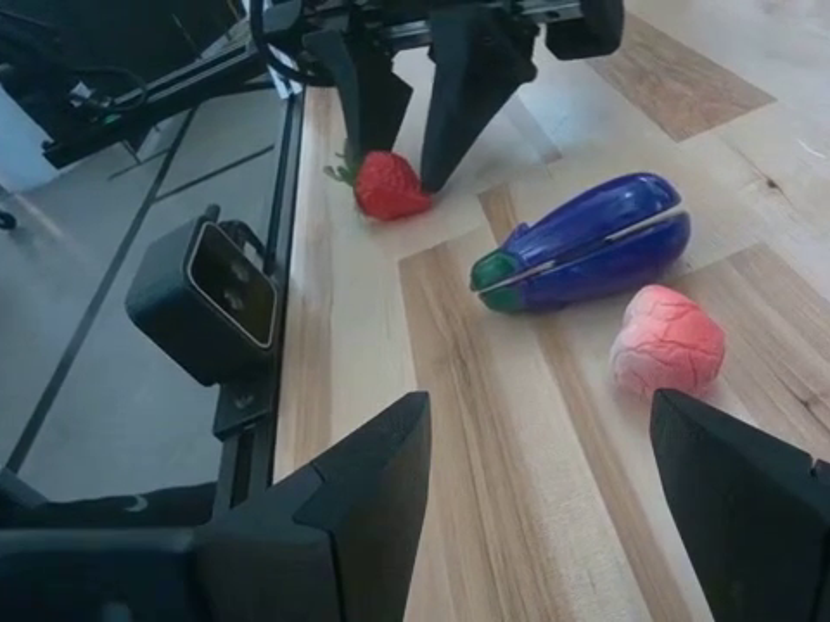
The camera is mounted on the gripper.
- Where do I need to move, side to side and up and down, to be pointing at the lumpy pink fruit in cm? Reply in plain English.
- The lateral and vertical move bringing the gripper in line with the lumpy pink fruit is 3.4 cm right and 0.0 cm up.
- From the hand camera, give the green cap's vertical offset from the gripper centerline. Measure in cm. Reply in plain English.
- The TCP, moving up or down in the tool frame to center on the green cap, needs to go 0.4 cm up.
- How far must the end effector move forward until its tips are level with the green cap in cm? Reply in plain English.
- Depth-wise, along the approach, the green cap lies in front of the fingers by 8.3 cm.
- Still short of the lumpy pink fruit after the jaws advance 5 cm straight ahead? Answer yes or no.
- No
